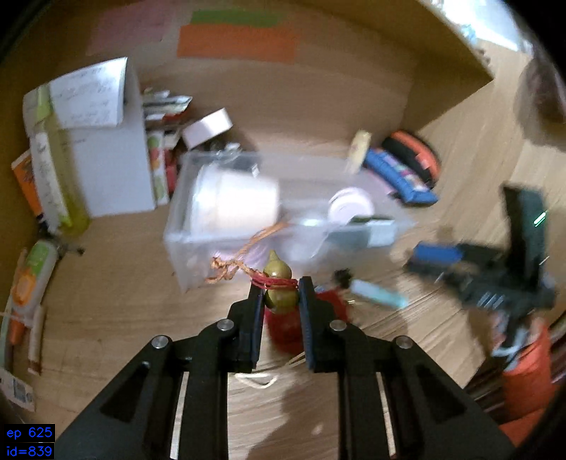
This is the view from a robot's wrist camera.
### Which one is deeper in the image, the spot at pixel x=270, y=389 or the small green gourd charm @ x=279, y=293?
spot at pixel x=270, y=389

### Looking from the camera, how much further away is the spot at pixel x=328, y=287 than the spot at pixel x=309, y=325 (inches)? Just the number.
5.9

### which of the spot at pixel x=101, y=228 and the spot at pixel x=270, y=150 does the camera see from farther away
spot at pixel x=270, y=150

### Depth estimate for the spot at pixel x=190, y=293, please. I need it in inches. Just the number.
7.7

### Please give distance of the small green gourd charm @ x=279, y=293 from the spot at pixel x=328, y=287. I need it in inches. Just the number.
5.3

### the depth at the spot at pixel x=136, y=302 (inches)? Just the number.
6.7

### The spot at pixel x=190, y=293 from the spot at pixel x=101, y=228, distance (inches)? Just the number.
7.1

